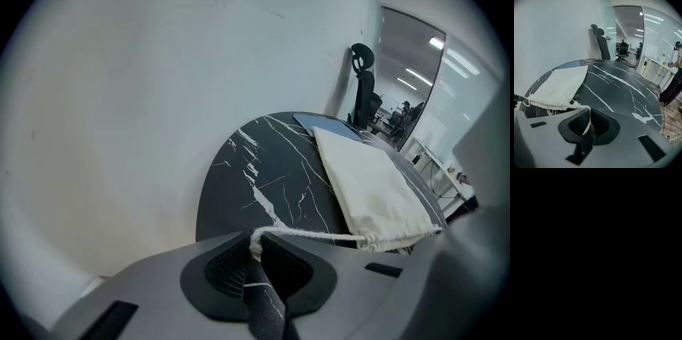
Between the spot at <548, 77> and the spot at <584, 94>, the one that lies farther from the camera is the spot at <548, 77>.
Between the spot at <586, 98> and the spot at <571, 40>, the one that lies farther from the camera is the spot at <571, 40>.
Between the spot at <558, 111> and the spot at <582, 89>, the one that lies farther from the camera is the spot at <582, 89>.
The straight-line distance between the spot at <558, 111> and the spot at <571, 40> is 69.3 cm.
Along the camera's viewing axis, the spot at <595, 45> is 79.5 cm out.
